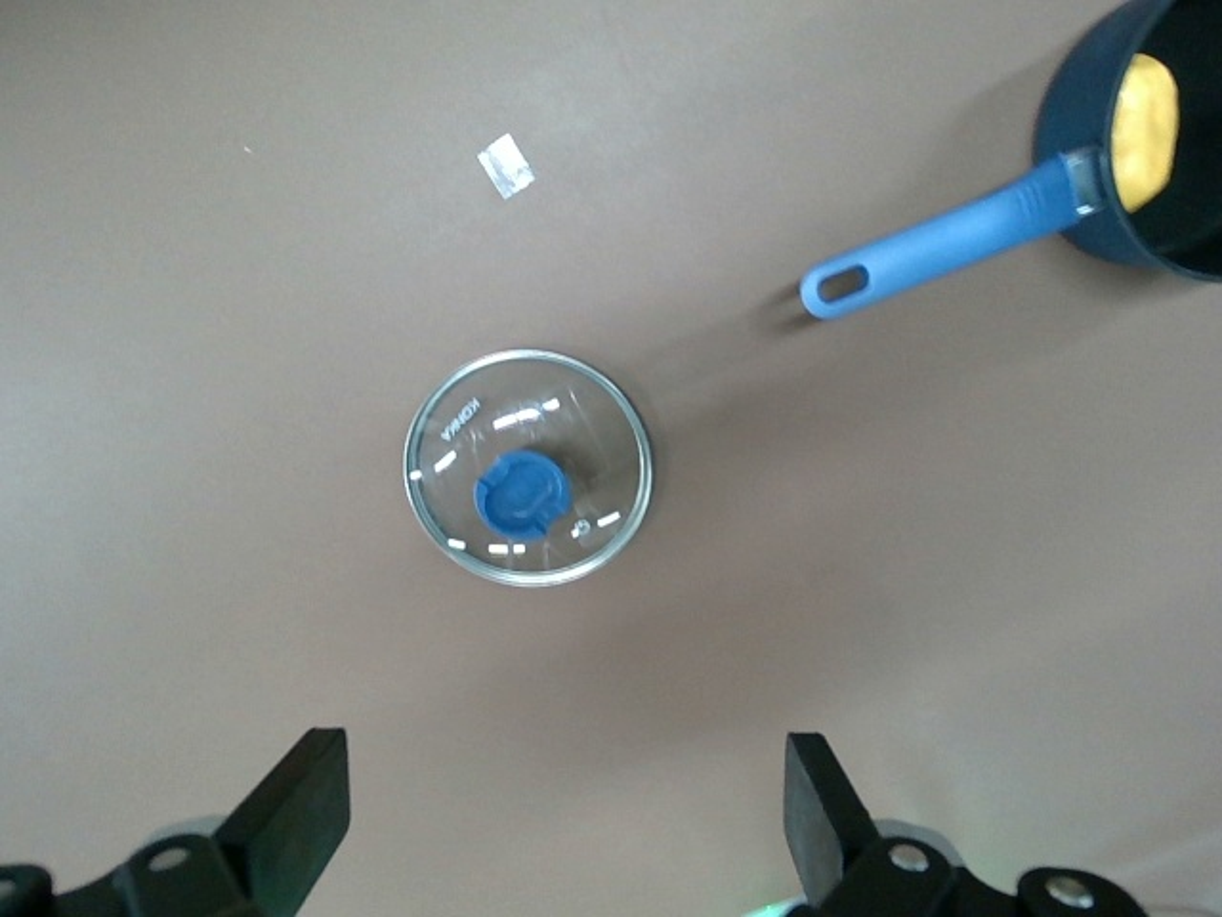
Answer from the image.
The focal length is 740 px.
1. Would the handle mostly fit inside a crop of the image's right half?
Yes
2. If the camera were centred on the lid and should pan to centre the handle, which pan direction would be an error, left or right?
Left
